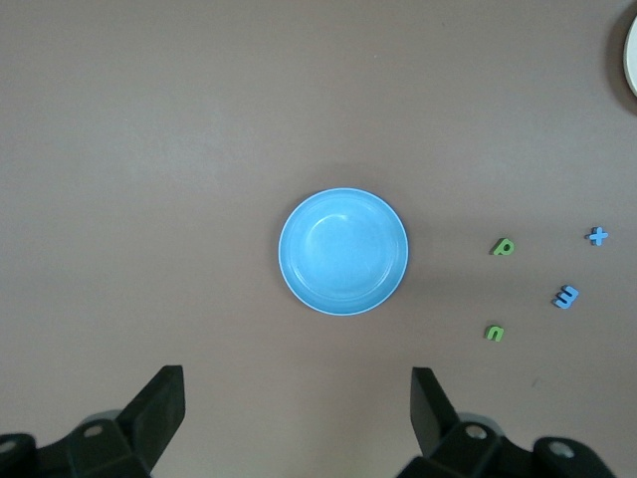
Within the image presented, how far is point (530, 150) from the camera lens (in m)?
0.603

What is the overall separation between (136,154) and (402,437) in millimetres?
643

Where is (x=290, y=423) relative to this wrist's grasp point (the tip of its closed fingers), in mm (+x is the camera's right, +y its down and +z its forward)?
(-44, 248, 497)

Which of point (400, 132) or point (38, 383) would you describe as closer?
point (400, 132)

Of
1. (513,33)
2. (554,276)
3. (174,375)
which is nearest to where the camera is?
(174,375)

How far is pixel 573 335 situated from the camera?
2.128 feet

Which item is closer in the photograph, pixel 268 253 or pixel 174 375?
pixel 174 375

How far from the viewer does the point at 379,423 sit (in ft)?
2.181

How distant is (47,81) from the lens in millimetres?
571

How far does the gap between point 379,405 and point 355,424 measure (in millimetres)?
54

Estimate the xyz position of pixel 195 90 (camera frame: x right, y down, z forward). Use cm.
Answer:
(-19.0, -23.1, 57.8)

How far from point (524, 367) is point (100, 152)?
2.541 ft

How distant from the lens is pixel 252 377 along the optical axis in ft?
2.123

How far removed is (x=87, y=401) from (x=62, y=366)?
0.237 feet

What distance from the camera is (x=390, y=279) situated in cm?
61.4

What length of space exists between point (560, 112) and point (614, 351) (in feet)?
1.358

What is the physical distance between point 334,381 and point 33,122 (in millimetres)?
624

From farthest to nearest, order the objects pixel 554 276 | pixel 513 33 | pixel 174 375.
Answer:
pixel 554 276, pixel 513 33, pixel 174 375

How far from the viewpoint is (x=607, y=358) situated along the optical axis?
0.656 meters

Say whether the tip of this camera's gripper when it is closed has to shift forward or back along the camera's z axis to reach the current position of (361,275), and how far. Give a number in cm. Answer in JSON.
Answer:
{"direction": "forward", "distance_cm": 45.5}

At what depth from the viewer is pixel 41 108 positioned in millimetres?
577

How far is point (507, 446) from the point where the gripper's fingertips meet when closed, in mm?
86

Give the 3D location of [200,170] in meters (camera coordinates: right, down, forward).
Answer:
(-0.187, -0.112, 0.595)

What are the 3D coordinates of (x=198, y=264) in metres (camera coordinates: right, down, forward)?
(-0.197, 0.034, 0.617)

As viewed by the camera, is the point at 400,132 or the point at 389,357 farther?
the point at 389,357

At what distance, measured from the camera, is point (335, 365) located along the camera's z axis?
25.50 inches

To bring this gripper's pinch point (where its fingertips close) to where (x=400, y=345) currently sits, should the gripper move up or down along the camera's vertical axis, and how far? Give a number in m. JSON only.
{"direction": "down", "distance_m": 0.108}
